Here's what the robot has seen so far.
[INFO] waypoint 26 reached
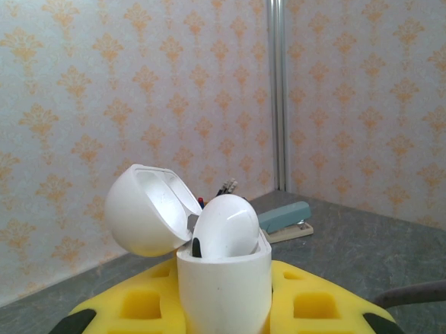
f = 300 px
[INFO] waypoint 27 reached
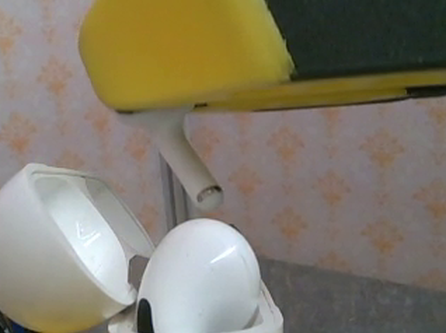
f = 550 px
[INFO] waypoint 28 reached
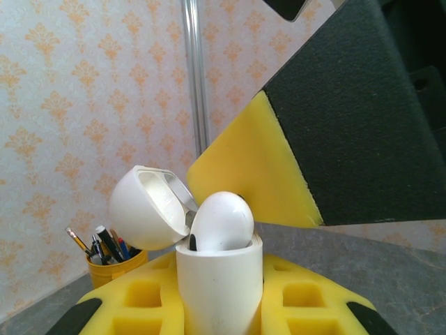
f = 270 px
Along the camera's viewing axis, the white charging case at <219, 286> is 5.7 cm out.
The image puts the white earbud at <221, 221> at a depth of 6.4 cm.
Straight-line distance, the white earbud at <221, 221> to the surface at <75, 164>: 59.8 cm.
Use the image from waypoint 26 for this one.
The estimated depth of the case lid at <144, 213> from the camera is 6.7 cm.
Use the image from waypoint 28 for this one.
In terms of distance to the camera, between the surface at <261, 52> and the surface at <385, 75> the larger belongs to the surface at <261, 52>.
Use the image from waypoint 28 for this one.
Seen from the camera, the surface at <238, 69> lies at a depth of 77.5 cm.
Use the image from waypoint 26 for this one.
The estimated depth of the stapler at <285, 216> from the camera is 60.8 cm.
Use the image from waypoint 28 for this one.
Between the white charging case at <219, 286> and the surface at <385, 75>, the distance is 5.7 cm.
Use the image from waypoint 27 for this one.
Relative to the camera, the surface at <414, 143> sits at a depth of 70.9 cm.
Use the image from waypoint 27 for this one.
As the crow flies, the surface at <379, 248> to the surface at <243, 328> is 74.1 cm.
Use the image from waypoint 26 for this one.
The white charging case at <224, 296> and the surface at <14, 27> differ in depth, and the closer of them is the white charging case at <224, 296>.
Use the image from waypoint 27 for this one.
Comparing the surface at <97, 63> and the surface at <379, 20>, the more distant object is the surface at <97, 63>.
